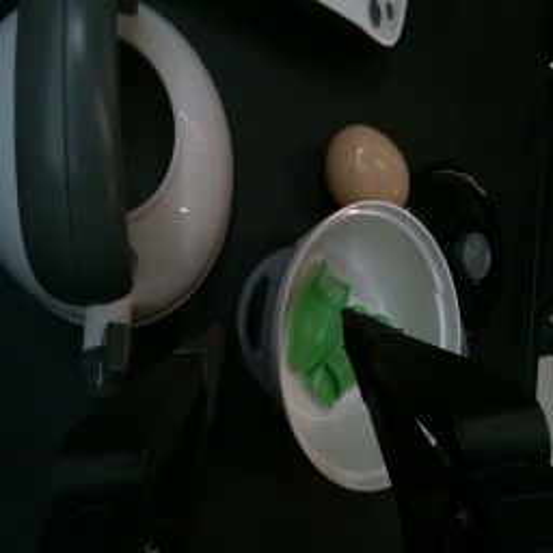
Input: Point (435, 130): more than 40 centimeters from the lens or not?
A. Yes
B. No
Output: B
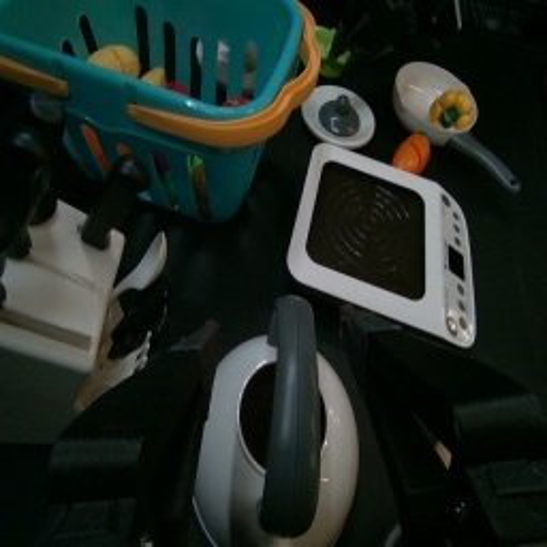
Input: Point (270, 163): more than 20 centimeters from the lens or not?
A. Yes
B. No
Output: A
